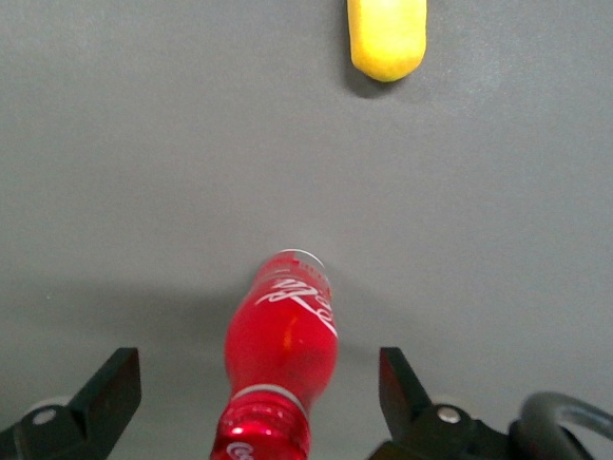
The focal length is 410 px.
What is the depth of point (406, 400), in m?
0.10
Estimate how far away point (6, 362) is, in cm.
30.9
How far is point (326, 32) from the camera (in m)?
0.27
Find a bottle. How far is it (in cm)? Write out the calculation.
Position in the image: (281, 349)
Edges: (224, 355), (332, 369)
Size in the image = √((332 - 224)² + (369 - 355)²) = 109 px
Physical size ≈ 4.2 cm
Distance from the camera = focal length × physical size / size in the image = 410 × 4.2 / 109 = 15.8 cm
